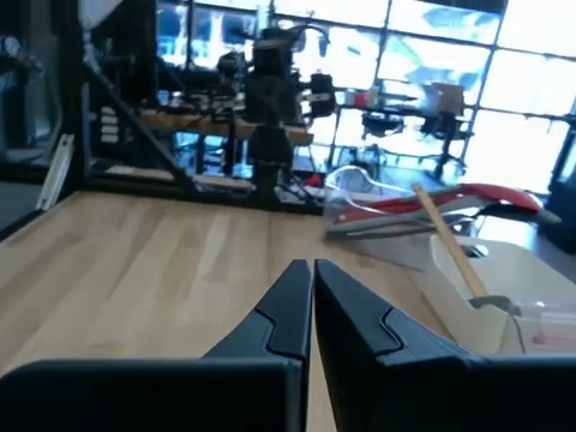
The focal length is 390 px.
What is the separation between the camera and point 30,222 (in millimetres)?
592

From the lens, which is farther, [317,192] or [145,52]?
[145,52]

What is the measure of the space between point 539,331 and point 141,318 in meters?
0.397

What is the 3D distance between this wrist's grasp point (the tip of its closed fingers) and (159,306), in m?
0.379

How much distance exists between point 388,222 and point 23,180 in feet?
2.257

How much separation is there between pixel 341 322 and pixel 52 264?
52.1 cm

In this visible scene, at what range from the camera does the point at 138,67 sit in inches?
68.45

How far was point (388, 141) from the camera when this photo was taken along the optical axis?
14.805 ft

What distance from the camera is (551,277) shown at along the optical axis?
488 mm

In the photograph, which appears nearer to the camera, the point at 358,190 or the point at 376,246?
the point at 376,246

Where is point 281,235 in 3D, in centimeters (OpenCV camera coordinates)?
(-1.2, 3.4, 67.5)

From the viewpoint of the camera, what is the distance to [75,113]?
0.682 m

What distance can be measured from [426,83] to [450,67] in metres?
0.294

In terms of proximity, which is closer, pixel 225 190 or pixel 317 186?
pixel 225 190

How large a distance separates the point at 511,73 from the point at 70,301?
4979 millimetres

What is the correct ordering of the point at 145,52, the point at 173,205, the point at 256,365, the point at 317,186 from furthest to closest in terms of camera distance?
the point at 145,52 > the point at 317,186 > the point at 173,205 > the point at 256,365

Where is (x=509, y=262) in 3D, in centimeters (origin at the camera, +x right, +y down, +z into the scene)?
(31.4, 6.6, 55.7)

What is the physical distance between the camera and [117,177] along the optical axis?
0.782 metres

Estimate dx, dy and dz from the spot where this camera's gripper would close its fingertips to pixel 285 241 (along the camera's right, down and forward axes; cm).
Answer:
(-1.4, 2.5, 54.5)

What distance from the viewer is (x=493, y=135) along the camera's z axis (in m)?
4.491

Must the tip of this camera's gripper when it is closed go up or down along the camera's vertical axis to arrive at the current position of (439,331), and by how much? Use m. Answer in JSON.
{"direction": "down", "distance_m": 0.121}

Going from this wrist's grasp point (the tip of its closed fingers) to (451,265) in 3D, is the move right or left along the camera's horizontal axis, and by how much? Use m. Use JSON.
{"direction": "right", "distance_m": 0.215}

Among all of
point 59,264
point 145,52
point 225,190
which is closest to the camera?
point 59,264

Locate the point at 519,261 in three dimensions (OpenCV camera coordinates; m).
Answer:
(0.323, 0.063, 0.548)

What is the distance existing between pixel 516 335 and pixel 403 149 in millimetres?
4406

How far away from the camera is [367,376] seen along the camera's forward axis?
0.213 feet

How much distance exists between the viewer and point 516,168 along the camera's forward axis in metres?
4.569
